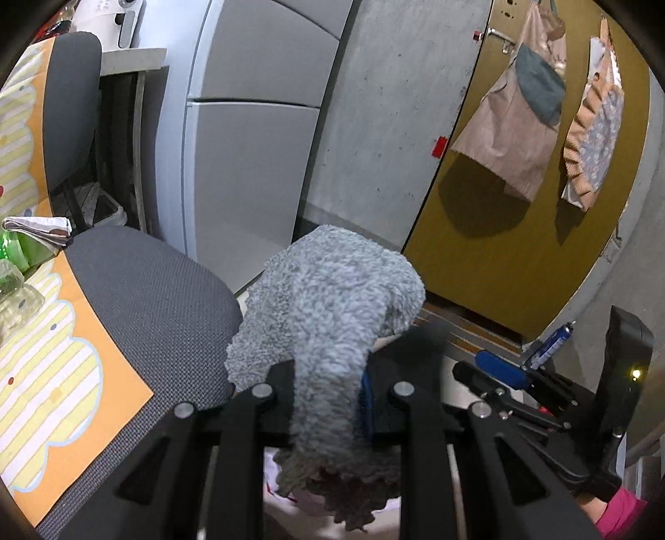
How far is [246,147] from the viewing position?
52.2cm

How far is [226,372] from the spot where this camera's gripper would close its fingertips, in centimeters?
8.7

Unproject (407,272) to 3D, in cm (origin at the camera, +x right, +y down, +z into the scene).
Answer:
(3.3, -0.4, 10.9)

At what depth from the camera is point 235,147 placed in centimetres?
48.9

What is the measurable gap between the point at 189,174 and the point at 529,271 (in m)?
1.077

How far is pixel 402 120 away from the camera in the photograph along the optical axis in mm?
716

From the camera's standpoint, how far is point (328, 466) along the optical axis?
68mm

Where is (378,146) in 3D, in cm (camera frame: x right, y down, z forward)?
(16.6, -47.2, 79.9)

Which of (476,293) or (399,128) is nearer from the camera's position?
(399,128)

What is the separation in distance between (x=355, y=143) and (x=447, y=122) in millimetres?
337

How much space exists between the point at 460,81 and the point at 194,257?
0.956m

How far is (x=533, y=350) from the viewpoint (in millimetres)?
862

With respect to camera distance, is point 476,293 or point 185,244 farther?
point 476,293

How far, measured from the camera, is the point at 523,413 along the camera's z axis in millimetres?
111

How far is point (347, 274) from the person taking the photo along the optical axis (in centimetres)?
10.1

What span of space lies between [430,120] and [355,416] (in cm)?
89.3

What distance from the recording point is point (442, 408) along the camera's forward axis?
0.232 feet

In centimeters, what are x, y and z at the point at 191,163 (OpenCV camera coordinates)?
(-27.9, -23.4, 41.8)

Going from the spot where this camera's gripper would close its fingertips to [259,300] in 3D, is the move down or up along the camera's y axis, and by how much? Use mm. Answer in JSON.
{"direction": "up", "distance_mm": 25}

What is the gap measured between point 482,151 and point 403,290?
24.31 inches

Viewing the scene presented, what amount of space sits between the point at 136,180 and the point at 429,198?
0.830 metres

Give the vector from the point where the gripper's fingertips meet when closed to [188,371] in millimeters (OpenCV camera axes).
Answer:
(-97, 28, 17)

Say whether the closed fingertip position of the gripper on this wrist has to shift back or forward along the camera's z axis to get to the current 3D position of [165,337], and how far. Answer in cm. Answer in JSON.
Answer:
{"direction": "forward", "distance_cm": 2.9}

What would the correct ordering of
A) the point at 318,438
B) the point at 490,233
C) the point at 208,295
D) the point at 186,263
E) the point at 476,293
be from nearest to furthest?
the point at 318,438, the point at 208,295, the point at 186,263, the point at 490,233, the point at 476,293

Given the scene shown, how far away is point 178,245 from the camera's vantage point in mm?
571

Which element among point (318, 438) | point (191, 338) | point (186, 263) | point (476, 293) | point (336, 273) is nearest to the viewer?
point (318, 438)

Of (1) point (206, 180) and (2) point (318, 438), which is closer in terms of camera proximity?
(2) point (318, 438)
